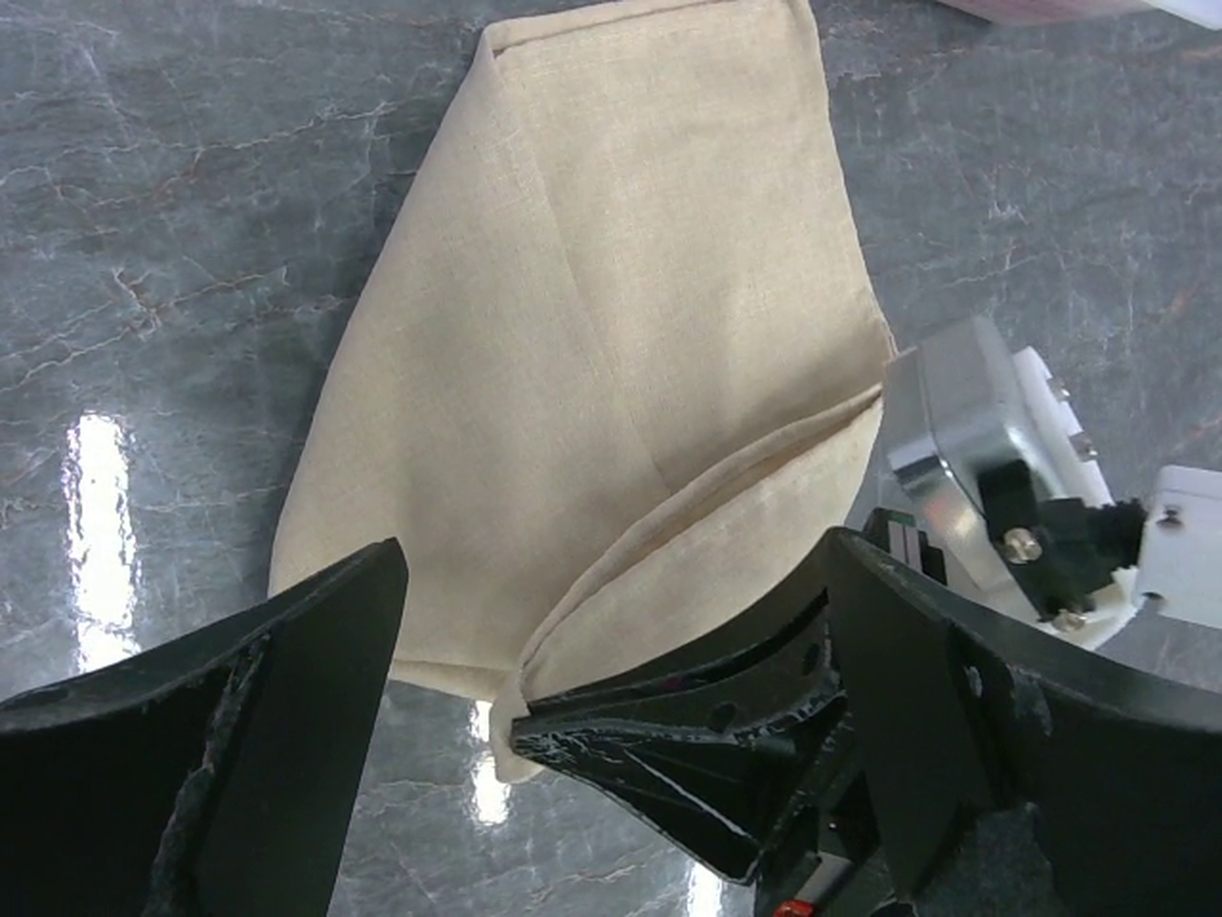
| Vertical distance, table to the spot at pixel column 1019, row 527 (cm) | 21 |
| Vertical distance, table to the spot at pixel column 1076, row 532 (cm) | 22 |
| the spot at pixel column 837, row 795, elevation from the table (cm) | 16 |
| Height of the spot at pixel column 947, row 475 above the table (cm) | 20 |
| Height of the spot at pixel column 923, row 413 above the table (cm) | 20 |
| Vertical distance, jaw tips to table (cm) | 16 |
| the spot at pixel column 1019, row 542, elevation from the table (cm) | 21 |
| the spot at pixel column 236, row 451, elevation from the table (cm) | 0 |
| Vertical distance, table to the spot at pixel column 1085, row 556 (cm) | 22 |
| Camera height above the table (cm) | 29 |
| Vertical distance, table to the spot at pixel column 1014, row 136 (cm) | 0 |
